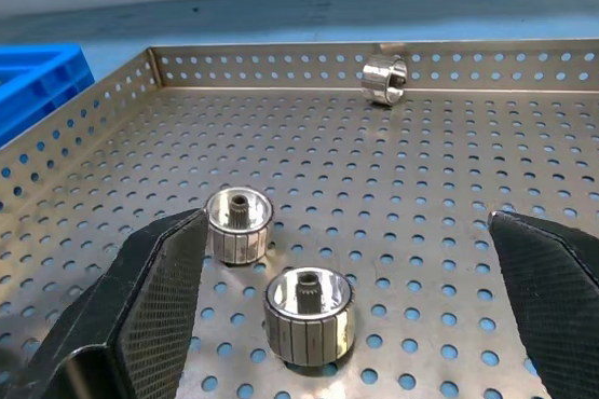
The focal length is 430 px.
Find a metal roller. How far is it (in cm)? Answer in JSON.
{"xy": [308, 300], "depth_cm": 15.7}
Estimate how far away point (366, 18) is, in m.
0.473
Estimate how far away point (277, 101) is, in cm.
34.7
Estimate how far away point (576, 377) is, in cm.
7.0
